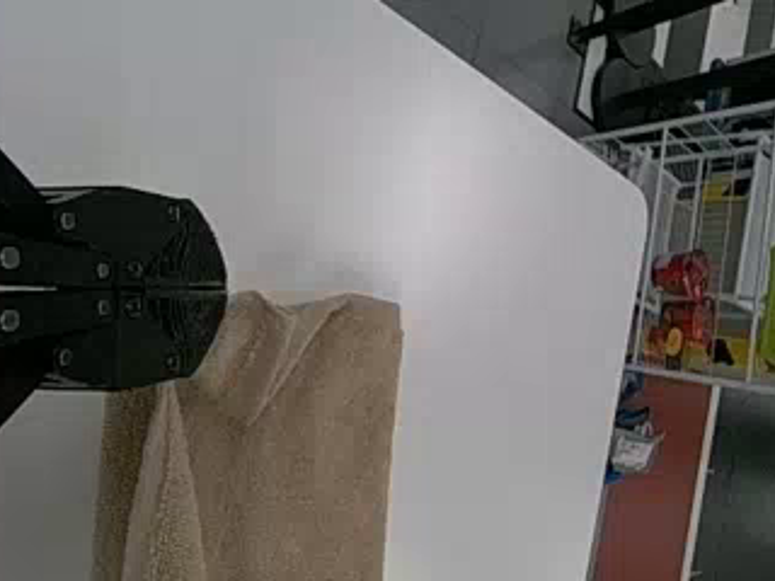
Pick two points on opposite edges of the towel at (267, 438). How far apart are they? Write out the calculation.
Physical size ≈ 17.2 cm
Endpoints: (105, 435), (390, 442)
Apparent size = √((390 − 105)² + (442 − 435)²) = 285 px
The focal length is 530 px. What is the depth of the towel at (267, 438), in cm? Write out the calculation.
Depth = focal length × physical size ÷ apparent size = 530 × 17.2 ÷ 285 = 32.0 cm
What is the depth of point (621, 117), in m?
1.962
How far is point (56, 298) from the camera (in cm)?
12.0
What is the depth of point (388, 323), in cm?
33.6
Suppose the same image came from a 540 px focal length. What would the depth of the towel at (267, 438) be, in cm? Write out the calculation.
Depth = focal length × physical size ÷ apparent size = 540 × 17.2 ÷ 285 = 32.6 cm
